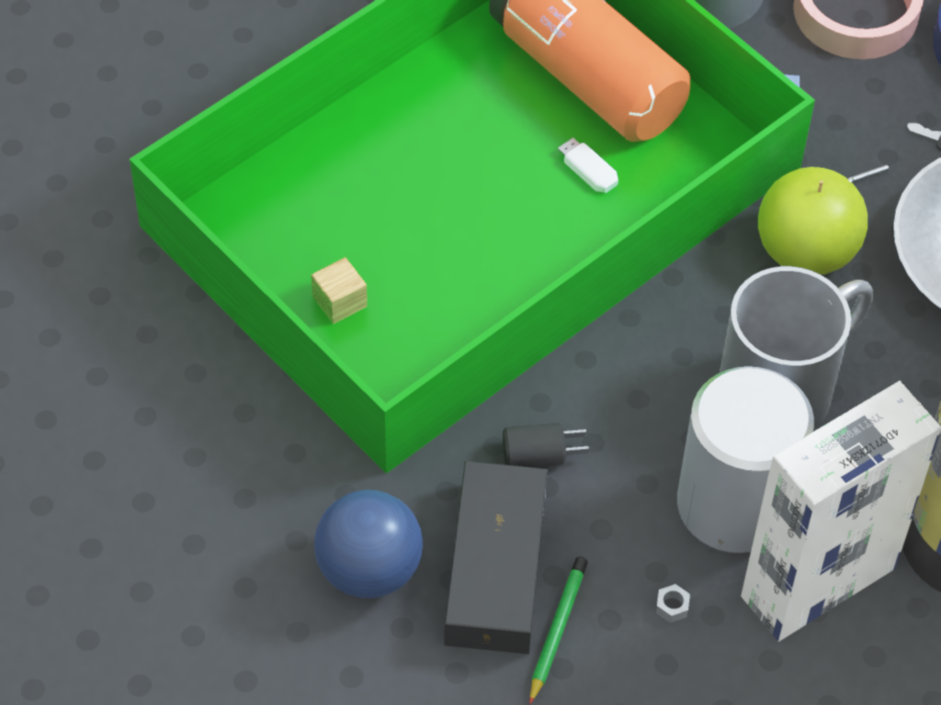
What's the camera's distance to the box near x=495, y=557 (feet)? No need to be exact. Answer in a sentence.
Seen from the camera, the box near x=495, y=557 lies at a depth of 5 feet.

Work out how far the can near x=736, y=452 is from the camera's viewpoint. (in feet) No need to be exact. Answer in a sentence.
The camera is separated from the can near x=736, y=452 by 5 feet.

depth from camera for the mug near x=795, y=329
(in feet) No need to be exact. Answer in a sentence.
The image puts the mug near x=795, y=329 at a depth of 5 feet.

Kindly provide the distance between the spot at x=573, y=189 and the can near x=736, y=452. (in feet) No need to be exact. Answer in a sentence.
Measured in 3D, the distance from the spot at x=573, y=189 to the can near x=736, y=452 is 1 foot.

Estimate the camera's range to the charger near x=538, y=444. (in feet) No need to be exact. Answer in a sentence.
The z-distance from the camera to the charger near x=538, y=444 is 5 feet.

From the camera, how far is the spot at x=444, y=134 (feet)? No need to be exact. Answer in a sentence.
Measured from the camera, the spot at x=444, y=134 is 6 feet away.

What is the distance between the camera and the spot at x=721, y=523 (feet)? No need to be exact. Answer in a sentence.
From the viewpoint of this photo, the spot at x=721, y=523 is 5 feet away.

